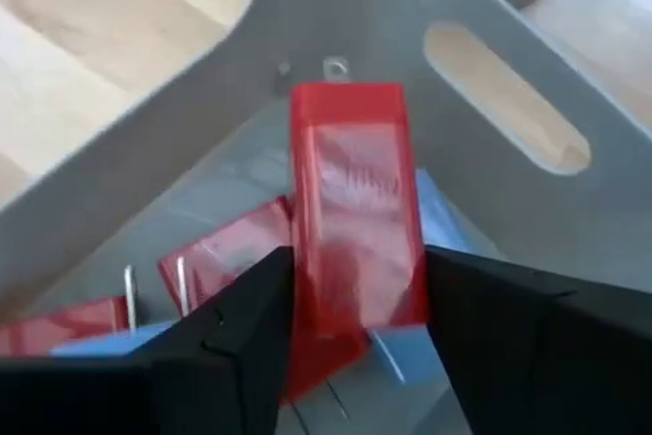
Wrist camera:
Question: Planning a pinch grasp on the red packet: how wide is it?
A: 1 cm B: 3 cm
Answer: B

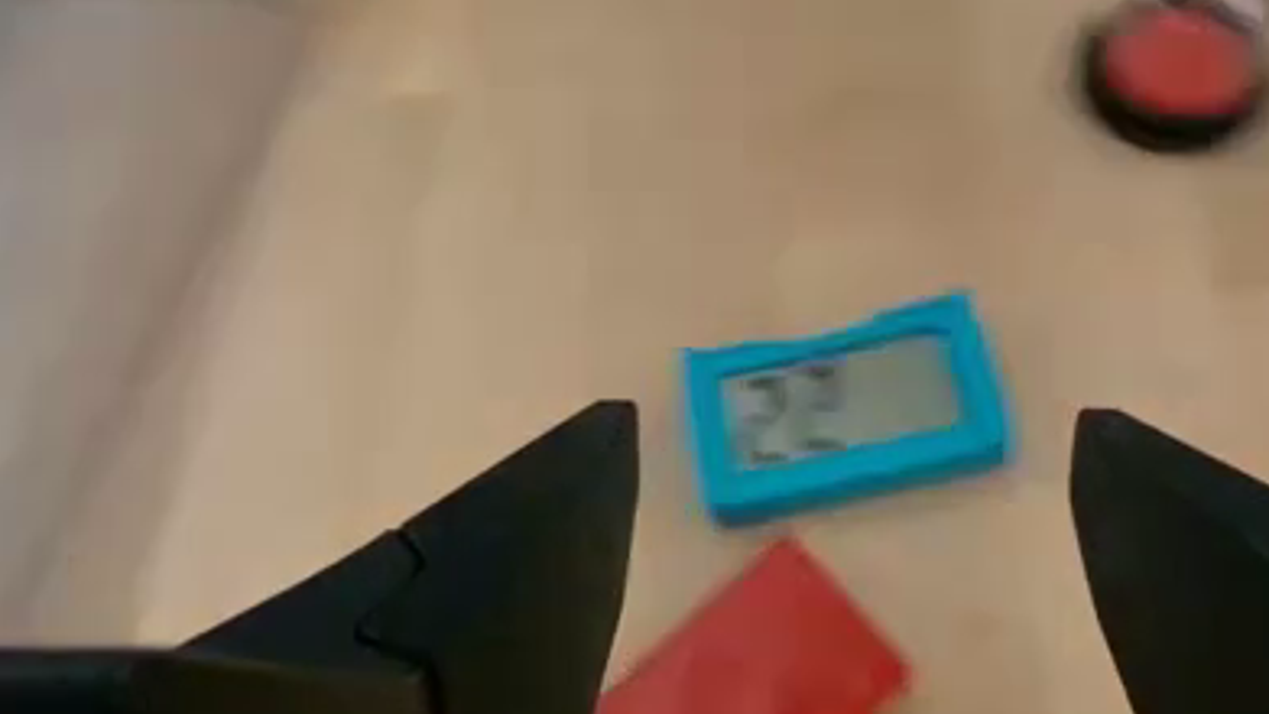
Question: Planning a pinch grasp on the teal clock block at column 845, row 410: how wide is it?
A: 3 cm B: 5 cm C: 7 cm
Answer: A

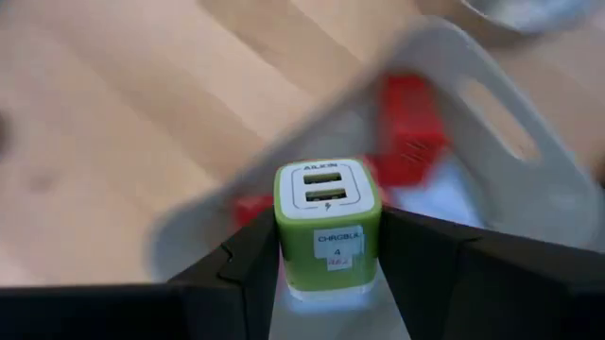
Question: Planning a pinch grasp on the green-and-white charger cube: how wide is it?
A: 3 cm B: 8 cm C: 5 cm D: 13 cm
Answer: A

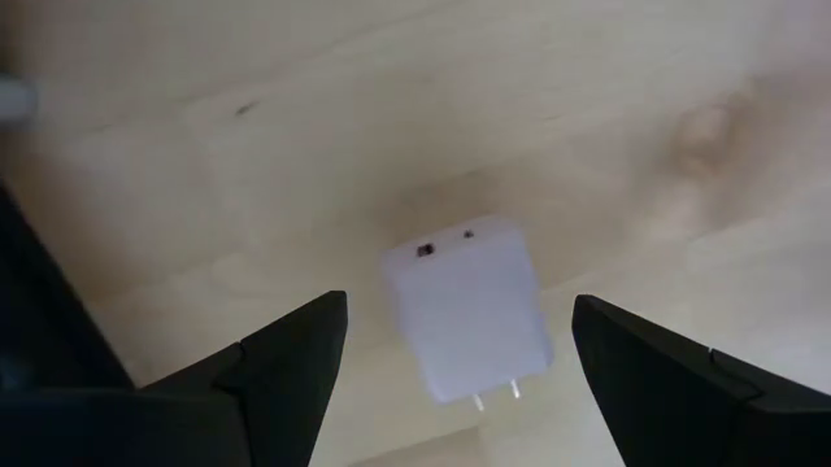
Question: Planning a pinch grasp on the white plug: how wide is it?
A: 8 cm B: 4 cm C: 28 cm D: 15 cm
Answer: B

